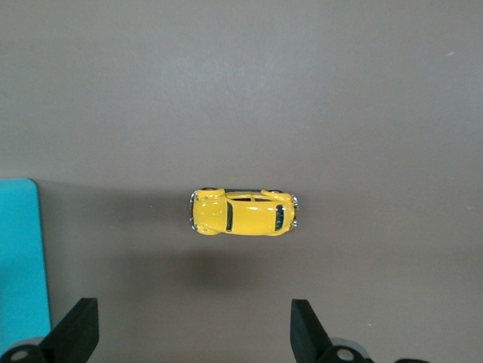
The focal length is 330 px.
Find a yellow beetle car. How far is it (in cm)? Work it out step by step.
Location: (242, 212)
Edge pixels: (189, 211), (296, 213)
Size in the image = sqrt((296 - 189)^2 + (213 - 211)^2) = 107 px
Real size: about 10.9 cm
Distance = focal length * real size / size in the image = 330 * 10.9 / 107 = 33.6 cm
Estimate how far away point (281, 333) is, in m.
0.376
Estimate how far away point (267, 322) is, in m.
0.373
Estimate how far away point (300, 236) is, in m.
0.357
